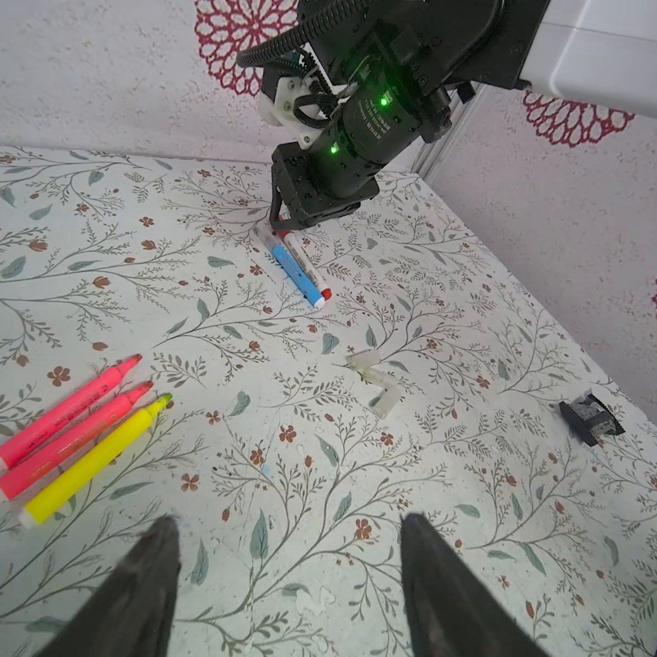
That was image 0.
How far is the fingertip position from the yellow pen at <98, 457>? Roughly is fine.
9 in.
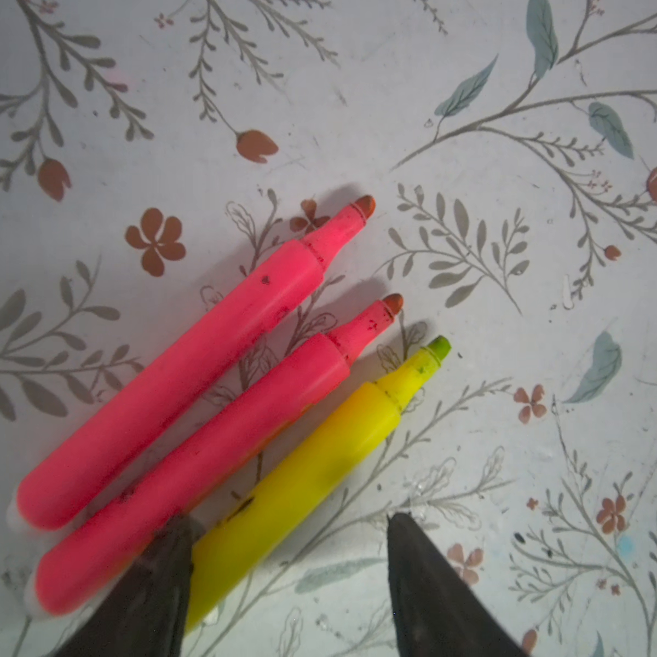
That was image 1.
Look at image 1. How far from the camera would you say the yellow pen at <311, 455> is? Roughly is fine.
4 in.
